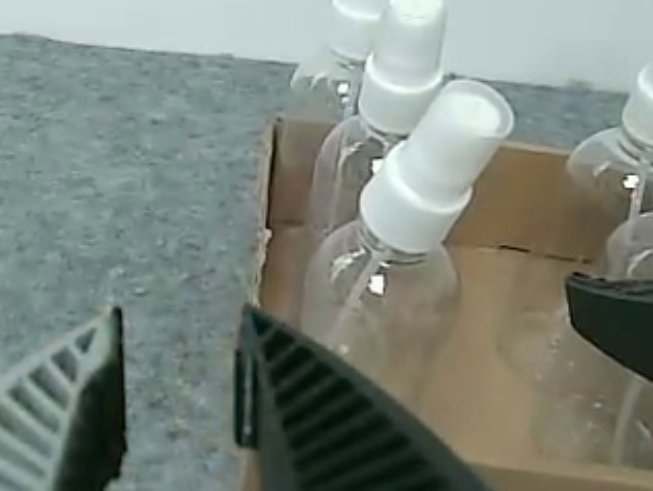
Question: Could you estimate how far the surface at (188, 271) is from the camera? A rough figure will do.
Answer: roughly 36 cm

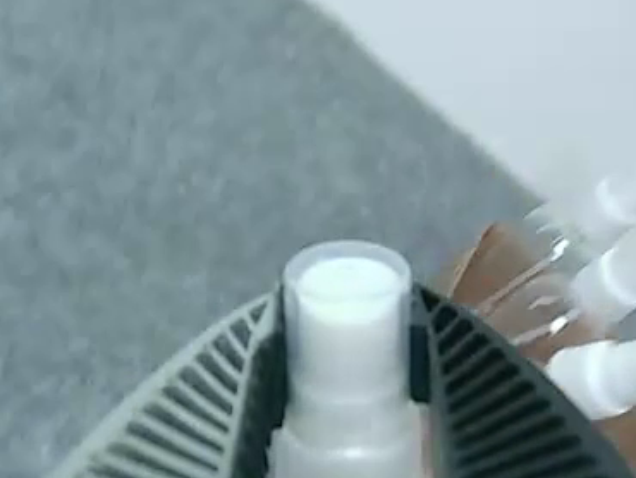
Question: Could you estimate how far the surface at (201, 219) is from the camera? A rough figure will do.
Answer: roughly 34 cm

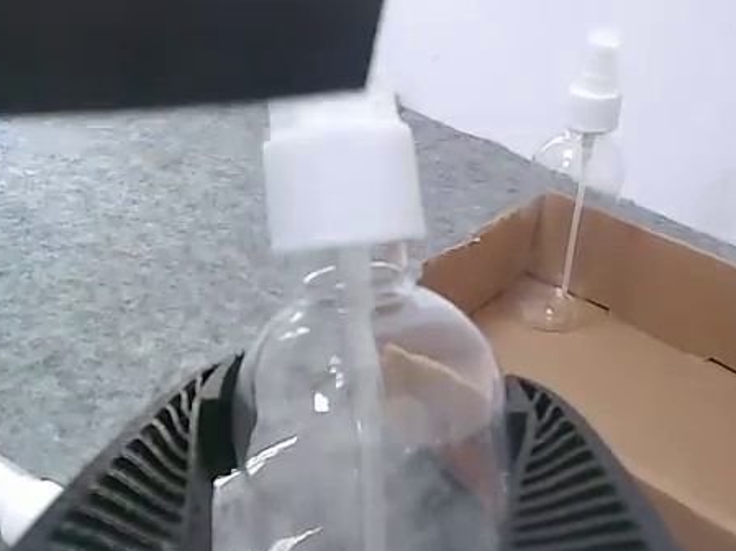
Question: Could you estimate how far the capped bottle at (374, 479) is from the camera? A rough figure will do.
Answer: roughly 11 cm

